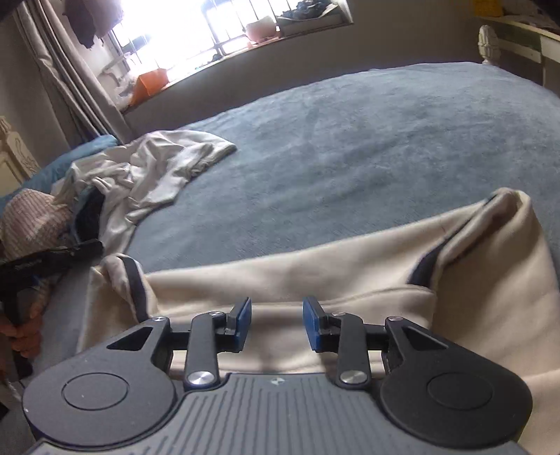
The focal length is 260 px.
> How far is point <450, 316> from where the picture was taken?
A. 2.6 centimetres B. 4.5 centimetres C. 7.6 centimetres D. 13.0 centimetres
D
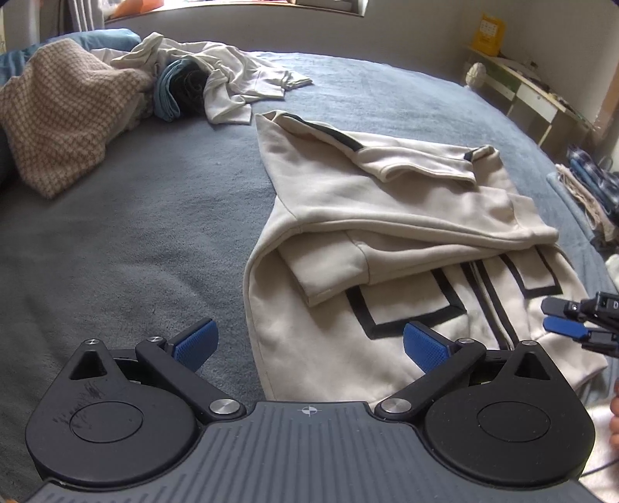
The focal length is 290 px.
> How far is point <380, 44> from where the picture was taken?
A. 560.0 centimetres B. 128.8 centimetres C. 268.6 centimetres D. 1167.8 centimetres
B
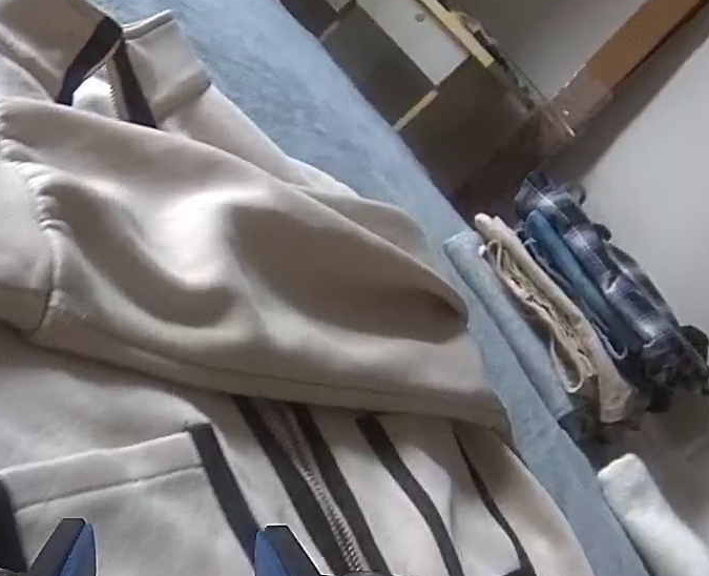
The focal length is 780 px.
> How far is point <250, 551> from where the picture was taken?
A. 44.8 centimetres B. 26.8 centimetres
B
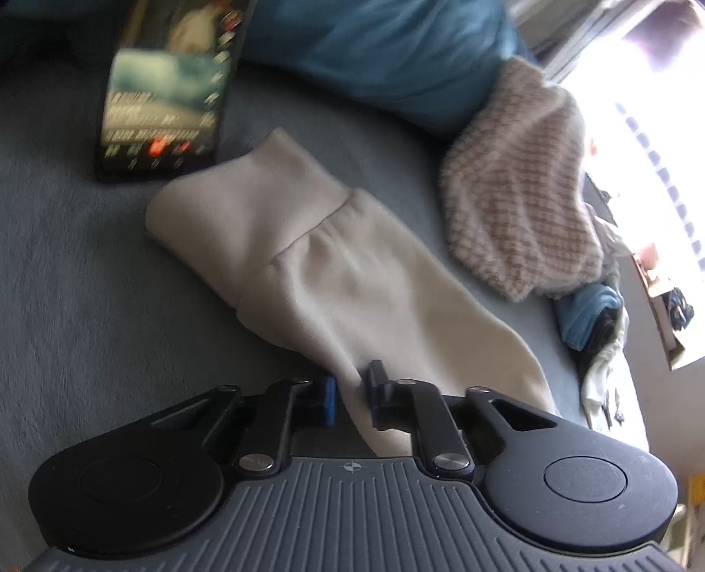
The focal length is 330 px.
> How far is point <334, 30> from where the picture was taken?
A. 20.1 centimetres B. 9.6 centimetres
A
